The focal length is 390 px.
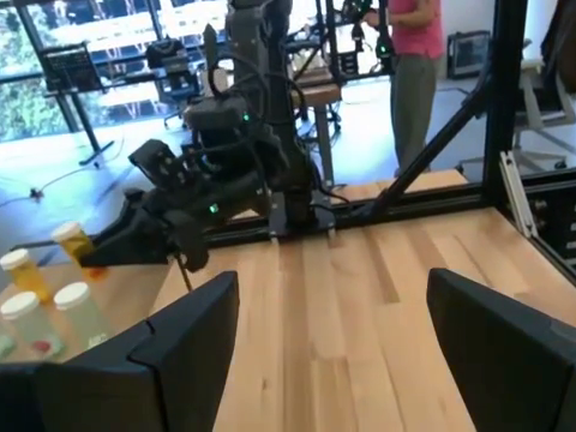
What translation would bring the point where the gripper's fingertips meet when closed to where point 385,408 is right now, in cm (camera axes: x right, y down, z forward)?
(9.2, 18.5, 29.8)

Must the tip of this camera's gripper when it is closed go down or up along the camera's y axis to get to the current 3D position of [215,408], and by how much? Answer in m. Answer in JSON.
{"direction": "down", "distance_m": 0.024}

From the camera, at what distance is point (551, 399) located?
0.060 meters

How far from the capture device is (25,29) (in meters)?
3.544

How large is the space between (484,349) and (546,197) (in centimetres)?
77.7

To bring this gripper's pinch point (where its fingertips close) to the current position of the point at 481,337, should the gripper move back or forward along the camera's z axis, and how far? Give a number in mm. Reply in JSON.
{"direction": "back", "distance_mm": 30}

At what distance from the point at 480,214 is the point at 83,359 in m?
0.752

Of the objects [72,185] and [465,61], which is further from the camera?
[465,61]

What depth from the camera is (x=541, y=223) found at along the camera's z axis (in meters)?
0.734

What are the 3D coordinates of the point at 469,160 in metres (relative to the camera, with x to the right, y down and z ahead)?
(1.240, -0.380, 2.615)

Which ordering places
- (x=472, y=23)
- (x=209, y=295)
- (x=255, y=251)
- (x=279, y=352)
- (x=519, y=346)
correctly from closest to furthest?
(x=519, y=346) < (x=209, y=295) < (x=279, y=352) < (x=255, y=251) < (x=472, y=23)

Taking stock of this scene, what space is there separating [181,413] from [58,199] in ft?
11.801

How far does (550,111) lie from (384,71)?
99.5cm

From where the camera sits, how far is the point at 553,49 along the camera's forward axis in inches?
80.98

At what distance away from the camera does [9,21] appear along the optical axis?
11.895 ft

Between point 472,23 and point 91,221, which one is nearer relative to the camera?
point 91,221

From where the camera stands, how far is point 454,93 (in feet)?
12.417

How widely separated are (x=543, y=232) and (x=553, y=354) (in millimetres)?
822

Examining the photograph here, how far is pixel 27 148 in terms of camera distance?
4174mm

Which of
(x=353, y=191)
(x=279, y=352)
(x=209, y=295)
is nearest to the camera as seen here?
(x=209, y=295)

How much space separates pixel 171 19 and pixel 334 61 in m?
2.061

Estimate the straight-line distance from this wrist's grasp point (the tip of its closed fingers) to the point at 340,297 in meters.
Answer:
0.479

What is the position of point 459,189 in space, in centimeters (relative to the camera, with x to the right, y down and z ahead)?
(33.5, -5.3, 75.3)

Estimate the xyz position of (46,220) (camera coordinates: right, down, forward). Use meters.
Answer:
(-1.757, 0.031, 2.844)

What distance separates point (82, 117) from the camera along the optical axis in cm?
375.9

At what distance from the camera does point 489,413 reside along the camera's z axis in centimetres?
7.7

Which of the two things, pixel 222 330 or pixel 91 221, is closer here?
pixel 222 330
